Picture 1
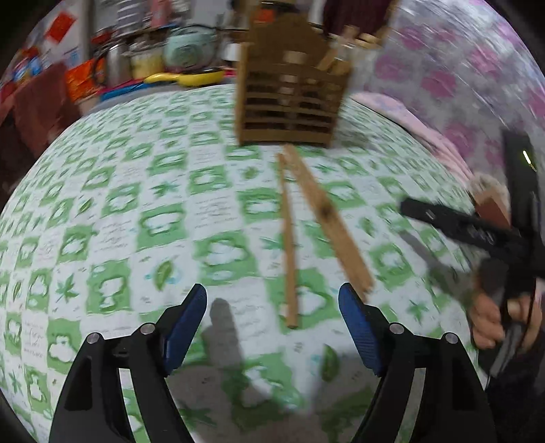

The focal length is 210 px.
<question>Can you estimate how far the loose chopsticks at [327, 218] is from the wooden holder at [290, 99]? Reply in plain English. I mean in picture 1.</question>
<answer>Approximately 158 mm.</answer>
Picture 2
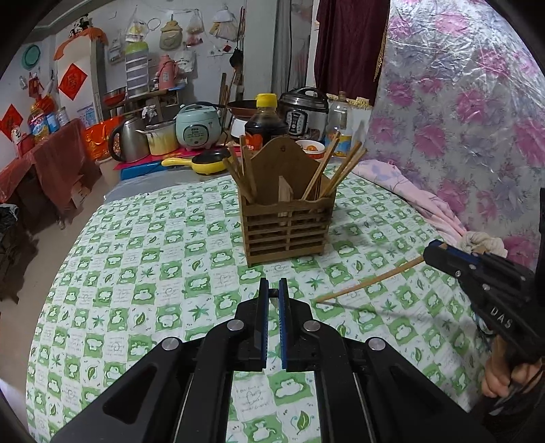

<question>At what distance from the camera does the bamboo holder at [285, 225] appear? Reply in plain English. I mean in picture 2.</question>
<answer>It's about 325 mm away.</answer>
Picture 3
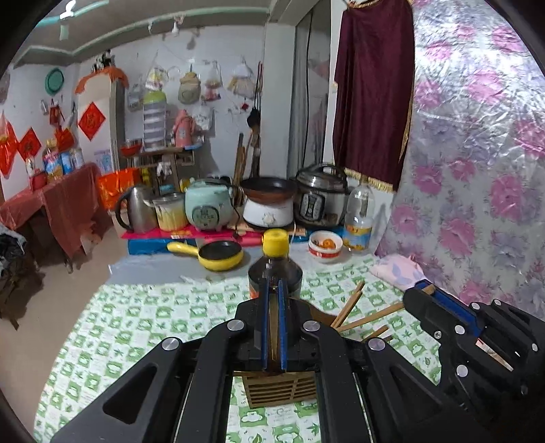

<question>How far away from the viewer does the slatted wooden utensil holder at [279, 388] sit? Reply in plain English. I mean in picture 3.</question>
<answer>Depth: 236 mm.</answer>
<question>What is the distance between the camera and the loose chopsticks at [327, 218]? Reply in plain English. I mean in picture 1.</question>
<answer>Maybe 188 mm.</answer>
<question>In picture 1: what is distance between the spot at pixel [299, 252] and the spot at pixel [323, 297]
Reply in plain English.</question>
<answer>roughly 40 mm</answer>
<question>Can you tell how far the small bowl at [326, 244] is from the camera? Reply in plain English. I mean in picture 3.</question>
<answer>708 mm.</answer>
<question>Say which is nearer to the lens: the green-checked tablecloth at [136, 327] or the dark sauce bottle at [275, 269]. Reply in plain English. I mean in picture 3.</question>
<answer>The dark sauce bottle, by the look of it.</answer>
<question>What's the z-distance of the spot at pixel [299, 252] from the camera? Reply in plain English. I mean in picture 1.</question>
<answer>It's roughly 163 mm from the lens.</answer>
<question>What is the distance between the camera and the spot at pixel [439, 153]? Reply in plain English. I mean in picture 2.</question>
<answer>Its depth is about 442 mm.</answer>
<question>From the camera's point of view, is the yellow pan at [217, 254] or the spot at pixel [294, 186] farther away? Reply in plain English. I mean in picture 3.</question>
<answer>It's the spot at pixel [294, 186].</answer>
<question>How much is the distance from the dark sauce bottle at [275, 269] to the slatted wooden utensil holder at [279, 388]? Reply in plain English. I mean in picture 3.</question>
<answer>Just about 175 mm.</answer>
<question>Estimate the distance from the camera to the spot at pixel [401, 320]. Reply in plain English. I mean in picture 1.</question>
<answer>Approximately 134 mm.</answer>
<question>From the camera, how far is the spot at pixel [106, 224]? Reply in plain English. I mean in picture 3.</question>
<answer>Estimated at 1654 mm.</answer>
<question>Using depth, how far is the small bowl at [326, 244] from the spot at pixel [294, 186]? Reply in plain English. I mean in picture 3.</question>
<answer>Best guess: 329 mm.</answer>
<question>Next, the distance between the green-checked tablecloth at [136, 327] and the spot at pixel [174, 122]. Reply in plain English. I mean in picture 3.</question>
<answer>I'd say 2060 mm.</answer>
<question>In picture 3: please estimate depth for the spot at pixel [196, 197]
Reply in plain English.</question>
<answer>Approximately 822 mm.</answer>
